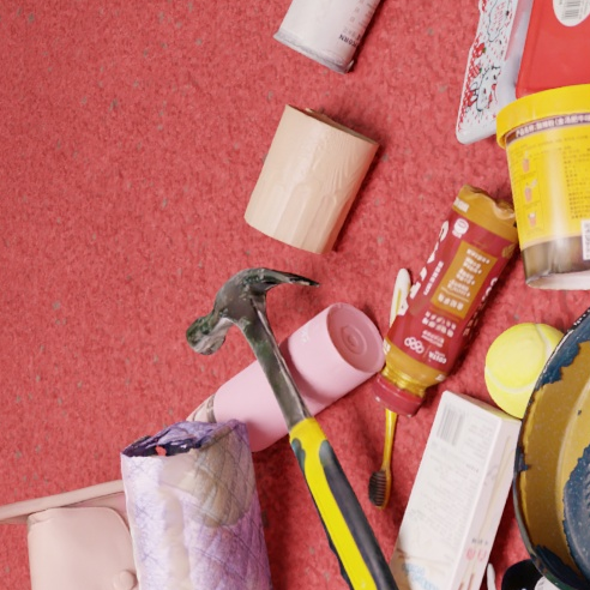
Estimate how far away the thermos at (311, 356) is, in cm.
92.3
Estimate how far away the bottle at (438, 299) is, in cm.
81.6
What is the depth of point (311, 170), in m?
0.903
